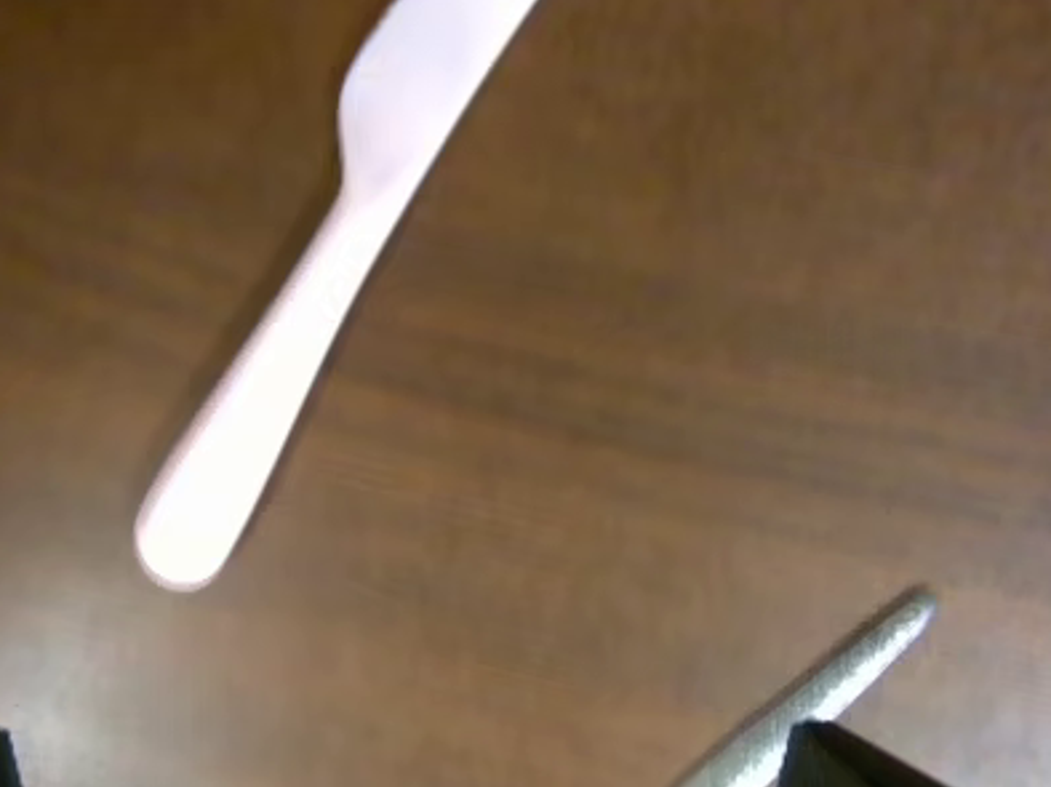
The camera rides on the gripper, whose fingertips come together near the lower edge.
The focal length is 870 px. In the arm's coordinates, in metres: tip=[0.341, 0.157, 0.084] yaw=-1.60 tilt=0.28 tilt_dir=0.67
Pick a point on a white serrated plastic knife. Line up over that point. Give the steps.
White serrated plastic knife: at (452, 20)
Where the gripper would land: (483, 514)
Error right in the picture ≈ -0.009 m
Error up in the picture ≈ 0.098 m
Picture right, in the arm's axes = (cos(yaw), sin(yaw)) = (cos(-1.60), sin(-1.60)) = (-0.029, -1.000)
Picture up, in the arm's axes = (-sin(yaw), cos(yaw)) = (1.000, -0.029)
Move = error right · picture right + error up · picture up = -0.009 · (-0.029, -1.000) + 0.098 · (1.000, -0.029) = (0.098, 0.006) m
Goal = tip + move = (0.341, 0.157) + (0.098, 0.006) = (0.439, 0.163) m
Distance to move = √(0.098² + 0.006²) = 0.098 m
Lined up before the move (within 0.02 m)? 0.098 ≥ 0.02, so no
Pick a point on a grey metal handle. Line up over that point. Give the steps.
Grey metal handle: at (737, 772)
Where the gripper would land: (483, 514)
Error right in the picture ≈ 0.058 m
Error up in the picture ≈ -0.056 m
Picture right, in the arm's axes = (cos(yaw), sin(yaw)) = (cos(-1.60), sin(-1.60)) = (-0.029, -1.000)
Picture up, in the arm's axes = (-sin(yaw), cos(yaw)) = (1.000, -0.029)
Move = error right · picture right + error up · picture up = 0.058 · (-0.029, -1.000) + (-0.056) · (1.000, -0.029) = (-0.058, -0.056) m
Goal = tip + move = (0.341, 0.157) + (-0.058, -0.056) = (0.283, 0.101) m
Distance to move = √((-0.058)² + (-0.056)²) = 0.081 m
Lined up before the move (within 0.02 m)? 0.081 ≥ 0.02, so no
